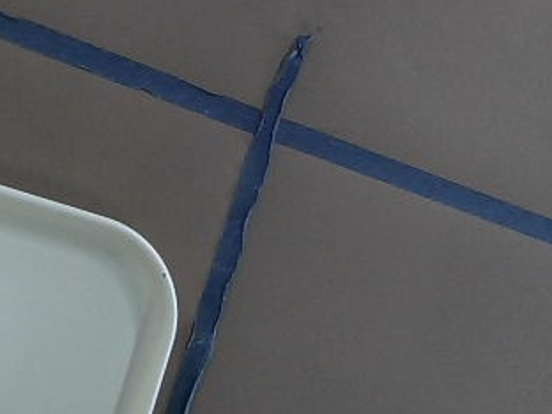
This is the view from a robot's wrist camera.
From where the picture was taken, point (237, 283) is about 30.6 centimeters away.
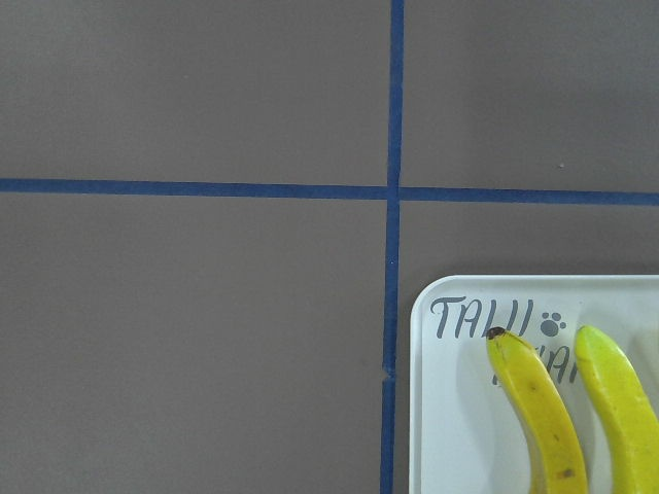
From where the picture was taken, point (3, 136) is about 34.5 centimeters away.
